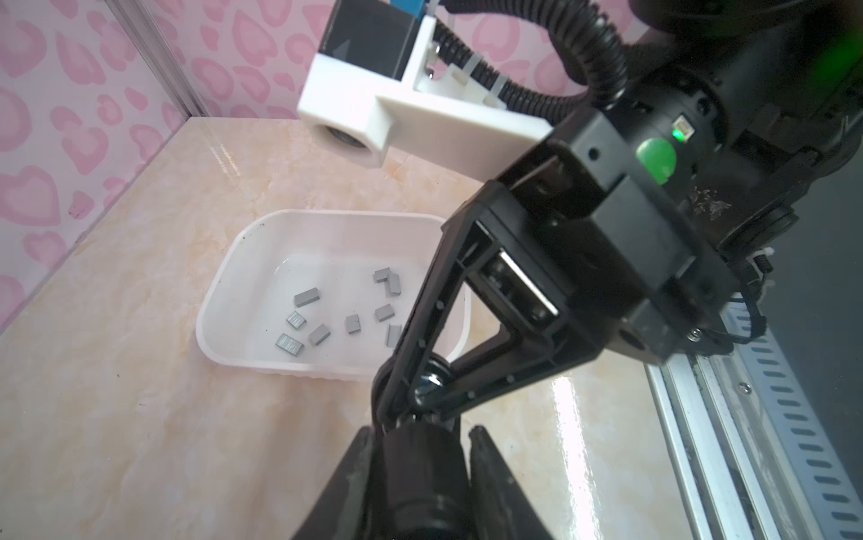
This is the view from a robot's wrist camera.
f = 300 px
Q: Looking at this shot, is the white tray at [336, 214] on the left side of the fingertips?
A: yes
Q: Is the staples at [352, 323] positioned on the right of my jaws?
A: no
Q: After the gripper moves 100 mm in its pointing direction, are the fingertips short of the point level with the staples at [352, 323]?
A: yes
